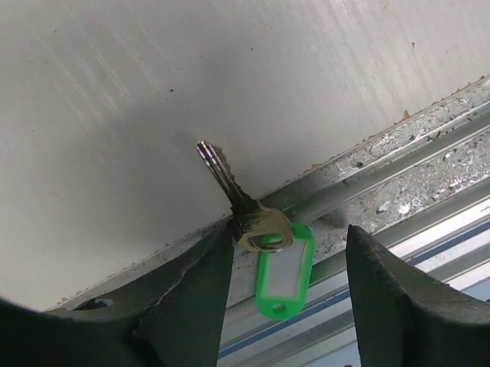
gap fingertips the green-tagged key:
2 cm
